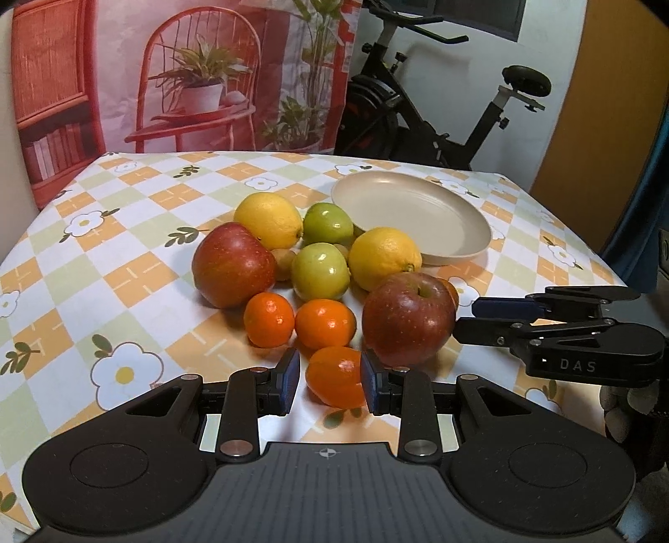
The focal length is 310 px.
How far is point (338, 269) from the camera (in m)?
0.229
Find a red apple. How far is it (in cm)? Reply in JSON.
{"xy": [407, 313], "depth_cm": 17.2}
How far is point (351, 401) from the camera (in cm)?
17.1
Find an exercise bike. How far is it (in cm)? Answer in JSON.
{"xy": [370, 130], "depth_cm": 133.6}
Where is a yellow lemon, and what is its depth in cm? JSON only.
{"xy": [384, 251], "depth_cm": 22.7}
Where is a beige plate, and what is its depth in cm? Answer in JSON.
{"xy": [449, 230], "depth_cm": 36.6}
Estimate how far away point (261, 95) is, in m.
0.909
